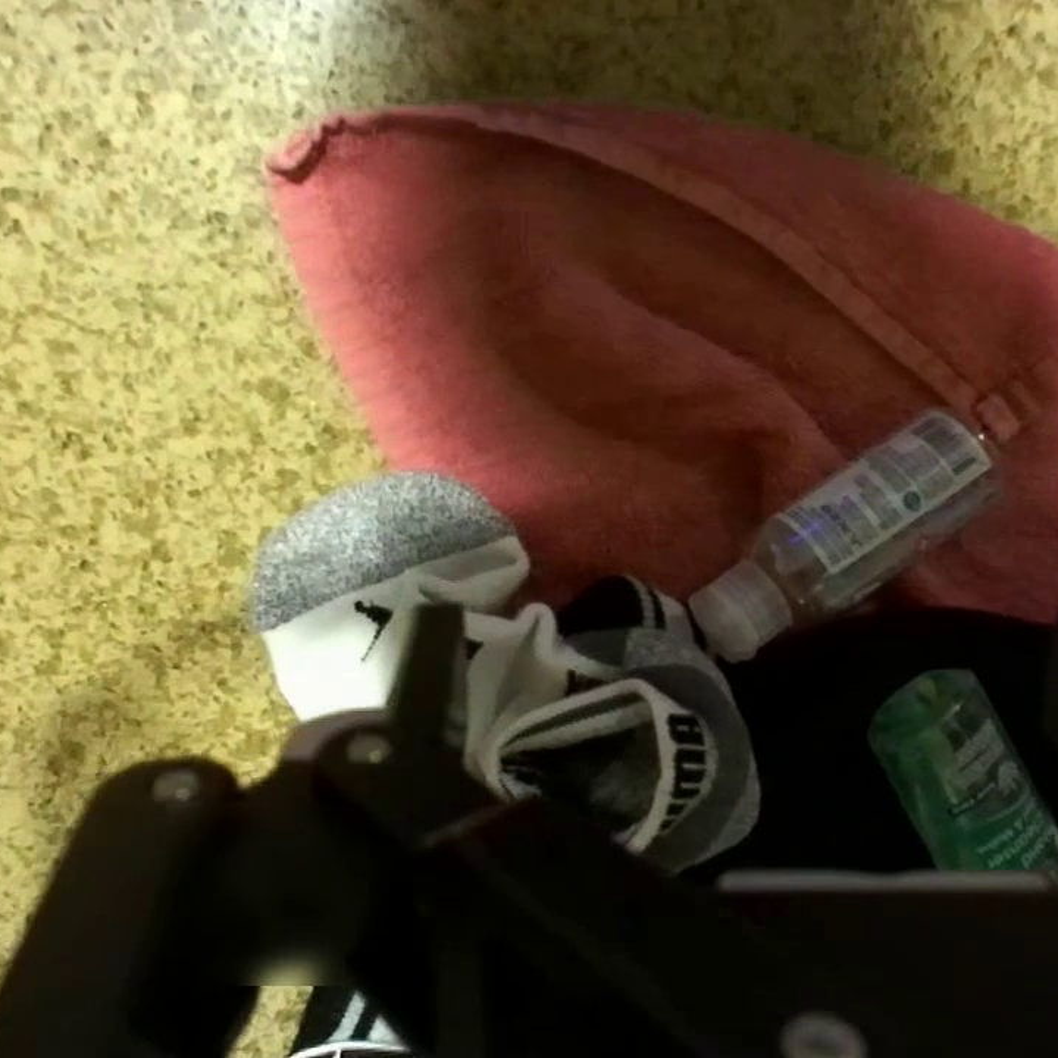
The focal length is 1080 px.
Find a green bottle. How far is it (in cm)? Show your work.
Pixel: (936, 736)
Edges: (912, 824), (1022, 764)
Size in pixels = √((1022 − 912)² + (824 − 764)²) = 125 px
Real size ≈ 3.7 cm
Depth = focal length × real size / size in pixels = 1080 × 3.7 / 125 = 32.0 cm
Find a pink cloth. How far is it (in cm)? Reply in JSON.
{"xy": [648, 303], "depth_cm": 31.7}
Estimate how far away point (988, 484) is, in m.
0.31
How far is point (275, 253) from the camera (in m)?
0.31
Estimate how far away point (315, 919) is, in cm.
11.5
